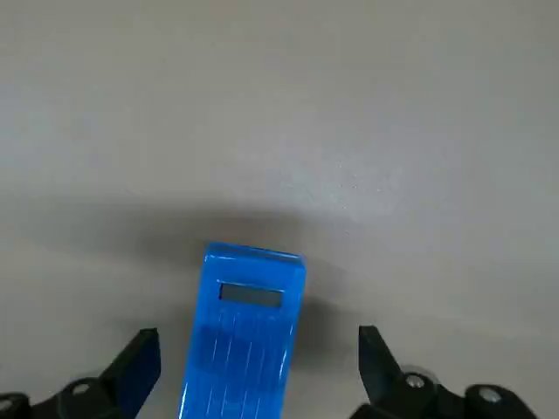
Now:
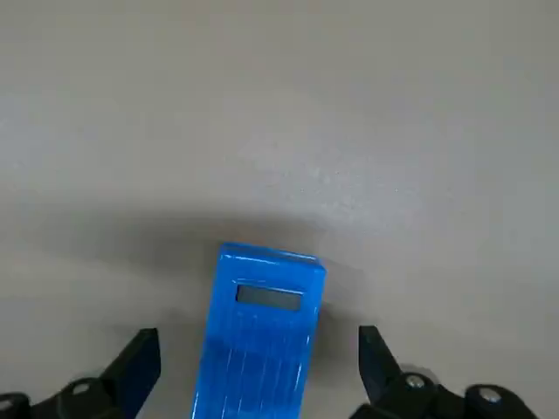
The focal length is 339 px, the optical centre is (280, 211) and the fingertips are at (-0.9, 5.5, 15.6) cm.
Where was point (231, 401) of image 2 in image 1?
[216, 394]
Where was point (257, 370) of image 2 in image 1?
[241, 363]
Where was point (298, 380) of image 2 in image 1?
[281, 372]
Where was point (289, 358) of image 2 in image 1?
[272, 351]
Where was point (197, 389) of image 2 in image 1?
[186, 383]
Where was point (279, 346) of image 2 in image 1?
[261, 341]
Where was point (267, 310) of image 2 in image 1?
[249, 307]
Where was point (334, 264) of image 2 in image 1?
[318, 261]
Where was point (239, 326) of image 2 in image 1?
[223, 322]
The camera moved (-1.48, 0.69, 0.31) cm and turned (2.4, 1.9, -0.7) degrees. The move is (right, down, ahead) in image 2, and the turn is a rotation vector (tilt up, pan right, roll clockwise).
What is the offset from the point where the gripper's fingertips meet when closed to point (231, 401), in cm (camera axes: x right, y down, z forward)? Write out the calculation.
In image 1: (216, 394)
Lens distortion: small
With the camera's turn undone = (216, 394) rotated by (-2.4, -1.9, 0.7) degrees = (200, 413)
Shift in x = 200 - 231 = -31 px
Pixels from centre = 200 - 280 = -80 px
Depth = (focal length * move right - pixels from centre * move ahead) / shift = (339 * (-1.48) - (-80) * 0.31) / (-31) = (-501.72 - (-24.8)) / (-31) = -476.92 / (-31) = 15.4 cm
Right of the camera ~ -2.3 cm
Down from the camera ~ 8.8 cm
Offset = (right, down, depth) - fingertips = (-2.3, 8.8, 15.4) - (-0.9, 5.5, 15.6) = (-1.4, 3.3, -0.2) cm
Between the fingers? no
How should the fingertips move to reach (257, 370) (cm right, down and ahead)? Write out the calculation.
In image 1: (241, 363)
Lens distortion: small
With the camera's turn undone = (241, 363) rotated by (-2.4, -1.9, 0.7) degrees = (227, 381)
Shift in x = 227 - 257 = -30 px
Pixels from centre = 227 - 280 = -53 px
Depth = (focal length * move right - pixels from centre * move ahead) / shift = (339 * (-1.48) - (-53) * 0.31) / (-30) = (-501.72 - (-16.43)) / (-30) = -485.29 / (-30) = 16.2 cm
Right of the camera = (x - centre x) * depth / focal length = (257 - 280) * 16.2 / 339 = -1.1 cm
Down from the camera = (y - centre y) * depth / focal length = (370 - 211) * 16.2 / 339 = 7.6 cm
Offset = (right, down, depth) - fingertips = (-1.1, 7.6, 16.2) - (-0.9, 5.5, 15.6) = (-0.2, 2.1, 0.6) cm
Between the fingers? no
